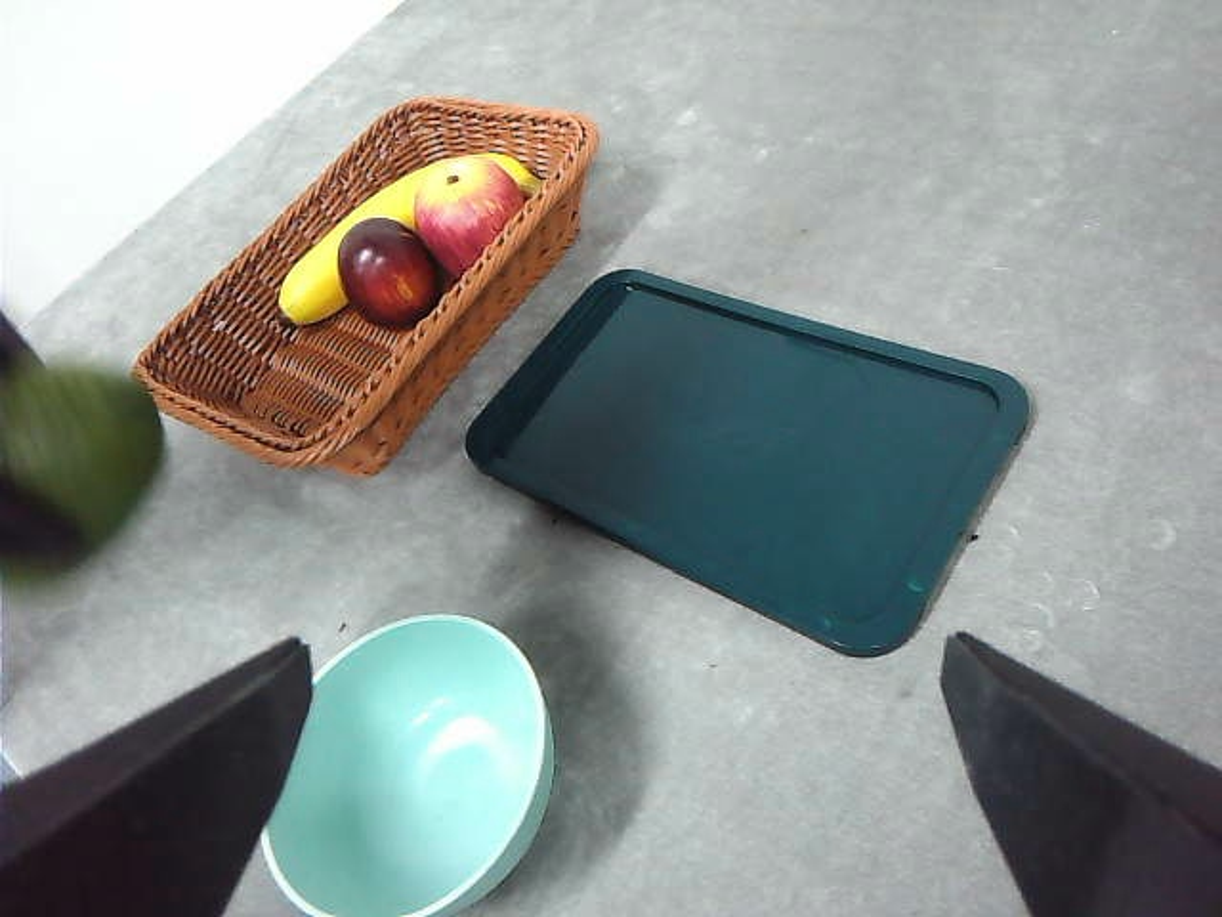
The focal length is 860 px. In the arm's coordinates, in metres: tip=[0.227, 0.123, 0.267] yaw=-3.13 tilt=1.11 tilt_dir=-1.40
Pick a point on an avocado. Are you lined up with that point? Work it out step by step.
Avocado: pixel (77, 447)
Spot straight below the gripper: below the image
Error right in the image ≈ -0.144 m
Error up in the image ≈ 0.083 m
Image right, in the arm's axes = (cos(yaw), sin(yaw)) = (cos(-3.13), sin(-3.13)) = (-1.000, -0.012)
Image up, in the arm's axes = (-sin(yaw), cos(yaw)) = (0.012, -1.000)
Move = error right × image right + error up × image up = -0.144 × (-1.000, -0.012) + 0.083 × (0.012, -1.000) = (0.145, -0.081) m
Target = tip + move = (0.227, 0.123) + (0.145, -0.081) = (0.372, 0.042) m
Length of the move = √(0.145² + (-0.081)²) = 0.166 m
Lined up (within 0.02 m)? 0.166 ≥ 0.02, so no
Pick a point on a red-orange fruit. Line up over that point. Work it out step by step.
Red-orange fruit: pixel (466, 209)
Spot straight below the gripper: below the image
Error right in the image ≈ -0.145 m
Error up in the image ≈ 0.392 m
Image right, in the arm's axes = (cos(yaw), sin(yaw)) = (cos(-3.13), sin(-3.13)) = (-1.000, -0.012)
Image up, in the arm's axes = (-sin(yaw), cos(yaw)) = (0.012, -1.000)
Move = error right × image right + error up × image up = -0.145 × (-1.000, -0.012) + 0.392 × (0.012, -1.000) = (0.150, -0.390) m
Target = tip + move = (0.227, 0.123) + (0.150, -0.390) = (0.377, -0.267) m
Length of the move = √(0.150² + (-0.390)²) = 0.418 m
Already lined up (within 0.02 m)? 0.418 ≥ 0.02, so no
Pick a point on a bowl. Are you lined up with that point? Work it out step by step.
Bowl: pixel (411, 763)
Spot straight below the gripper: below the image
Error right in the image ≈ -0.173 m
Error up in the image ≈ 0.092 m
Image right, in the arm's axes = (cos(yaw), sin(yaw)) = (cos(-3.13), sin(-3.13)) = (-1.000, -0.012)
Image up, in the arm's axes = (-sin(yaw), cos(yaw)) = (0.012, -1.000)
Move = error right × image right + error up × image up = -0.173 × (-1.000, -0.012) + 0.092 × (0.012, -1.000) = (0.174, -0.090) m
Target = tip + move = (0.227, 0.123) + (0.174, -0.090) = (0.401, 0.033) m
Length of the move = √(0.174² + (-0.090)²) = 0.196 m
Lined up (within 0.02 m)? 0.196 ≥ 0.02, so no
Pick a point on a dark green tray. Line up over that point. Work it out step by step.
Dark green tray: pixel (755, 447)
Spot straight below the gripper: below the image
Error right in the image ≈ -0.002 m
Error up in the image ≈ 0.233 m
Image right, in the arm's axes = (cos(yaw), sin(yaw)) = (cos(-3.13), sin(-3.13)) = (-1.000, -0.012)
Image up, in the arm's axes = (-sin(yaw), cos(yaw)) = (0.012, -1.000)
Move = error right × image right + error up × image up = -0.002 × (-1.000, -0.012) + 0.233 × (0.012, -1.000) = (0.005, -0.233) m
Target = tip + move = (0.227, 0.123) + (0.005, -0.233) = (0.232, -0.110) m
Length of the move = √(0.005² + (-0.233)²) = 0.233 m
Already lined up (within 0.02 m)? 0.233 ≥ 0.02, so no
